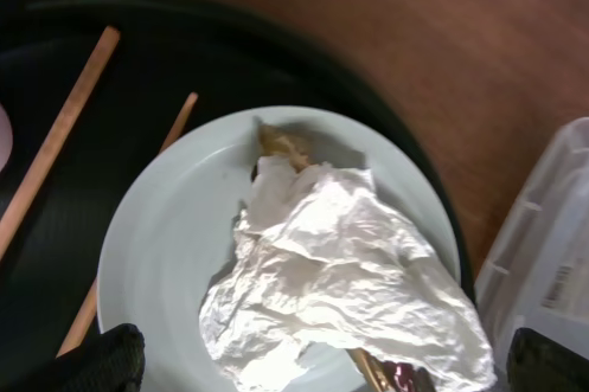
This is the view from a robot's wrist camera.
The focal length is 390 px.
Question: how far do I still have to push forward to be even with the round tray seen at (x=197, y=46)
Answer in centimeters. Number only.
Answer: 16.0

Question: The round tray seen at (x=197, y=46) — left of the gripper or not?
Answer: Yep

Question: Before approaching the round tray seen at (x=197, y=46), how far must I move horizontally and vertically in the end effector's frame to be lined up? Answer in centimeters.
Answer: 7.2 left and 6.3 up

